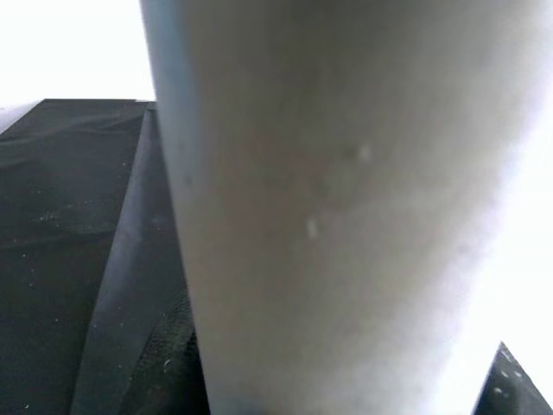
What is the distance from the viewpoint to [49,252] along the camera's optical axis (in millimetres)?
273

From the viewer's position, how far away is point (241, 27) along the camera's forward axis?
0.133 ft

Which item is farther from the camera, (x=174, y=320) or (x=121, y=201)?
(x=121, y=201)

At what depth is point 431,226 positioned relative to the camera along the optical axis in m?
0.05

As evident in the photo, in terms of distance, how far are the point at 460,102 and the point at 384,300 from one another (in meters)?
0.03

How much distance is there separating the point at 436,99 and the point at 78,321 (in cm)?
25.4

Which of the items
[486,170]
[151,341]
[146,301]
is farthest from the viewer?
[146,301]

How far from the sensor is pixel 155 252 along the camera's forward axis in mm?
281

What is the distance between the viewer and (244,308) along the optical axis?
0.06 meters

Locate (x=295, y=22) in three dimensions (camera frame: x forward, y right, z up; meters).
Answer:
(0.039, 0.002, 0.020)

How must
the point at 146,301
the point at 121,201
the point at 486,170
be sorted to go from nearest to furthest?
the point at 486,170
the point at 146,301
the point at 121,201

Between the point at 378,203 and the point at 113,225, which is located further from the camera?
the point at 113,225

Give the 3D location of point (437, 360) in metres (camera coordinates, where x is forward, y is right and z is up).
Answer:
(0.059, 0.027, -0.026)

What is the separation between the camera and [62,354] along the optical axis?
20.9cm

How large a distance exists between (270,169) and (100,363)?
0.21 m

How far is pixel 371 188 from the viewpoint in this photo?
45 mm

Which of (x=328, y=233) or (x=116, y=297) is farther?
(x=116, y=297)

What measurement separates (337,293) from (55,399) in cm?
21.0

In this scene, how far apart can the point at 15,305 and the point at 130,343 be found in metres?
0.09

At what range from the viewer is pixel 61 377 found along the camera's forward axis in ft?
0.65

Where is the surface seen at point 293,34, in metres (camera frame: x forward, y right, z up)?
(0.039, 0.002, 0.019)

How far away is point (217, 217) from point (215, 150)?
1.0cm

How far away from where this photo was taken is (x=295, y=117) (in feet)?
0.14
